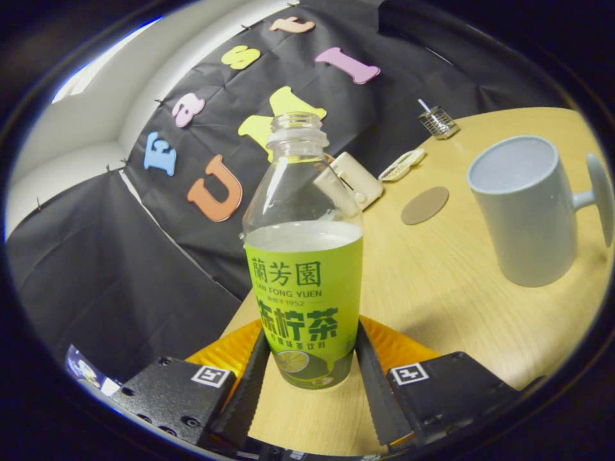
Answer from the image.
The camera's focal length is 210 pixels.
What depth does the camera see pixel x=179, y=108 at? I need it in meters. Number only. 0.78
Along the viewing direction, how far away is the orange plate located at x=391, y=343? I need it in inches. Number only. 4
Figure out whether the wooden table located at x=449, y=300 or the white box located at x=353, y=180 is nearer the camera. wooden table
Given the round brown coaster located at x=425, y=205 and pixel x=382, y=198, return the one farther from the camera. pixel x=382, y=198
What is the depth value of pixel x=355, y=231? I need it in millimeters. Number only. 94
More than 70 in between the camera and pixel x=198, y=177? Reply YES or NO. NO
